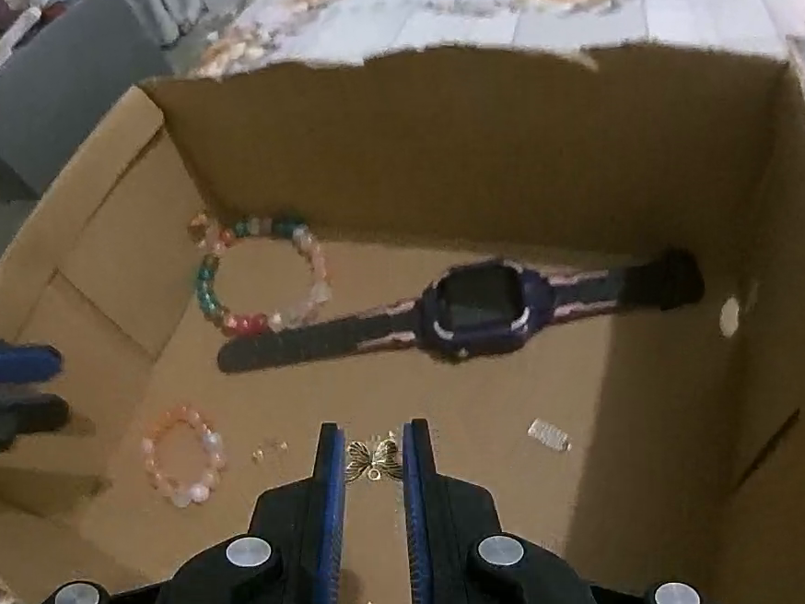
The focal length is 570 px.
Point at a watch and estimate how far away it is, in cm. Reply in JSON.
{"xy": [485, 308], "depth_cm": 23.6}
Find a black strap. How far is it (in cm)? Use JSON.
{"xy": [389, 328], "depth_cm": 25.8}
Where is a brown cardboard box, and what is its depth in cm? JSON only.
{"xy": [705, 466], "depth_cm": 18.4}
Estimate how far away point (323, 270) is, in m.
0.291
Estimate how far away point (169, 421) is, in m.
0.272
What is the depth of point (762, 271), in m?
0.175
